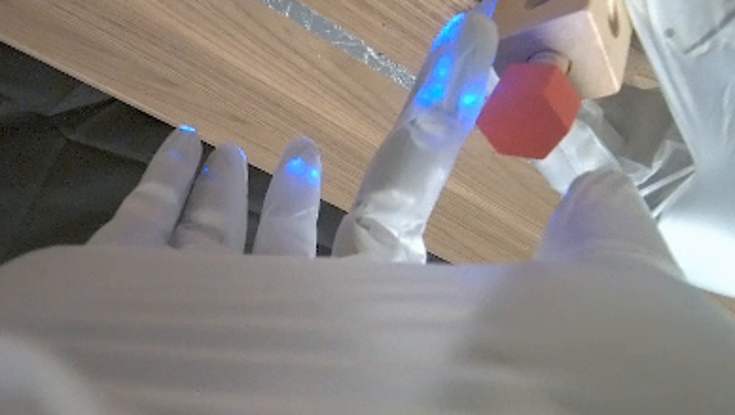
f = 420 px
| pixel (466,152) camera depth | 41.0 cm. |
| measured depth of pixel (279,0) | 28.8 cm. |
| line length pixel (489,234) to pixel (247,74) | 35.3 cm. |
| depth order pixel (247,74) vs pixel (489,234) - farther | Pixel (489,234). |
| pixel (211,90) distance to camera | 39.4 cm. |
| pixel (177,99) distance from viewpoint | 41.7 cm. |
| distance between pixel (279,0) and pixel (80,141) | 29.6 cm. |
| pixel (80,141) z-depth | 42.1 cm. |
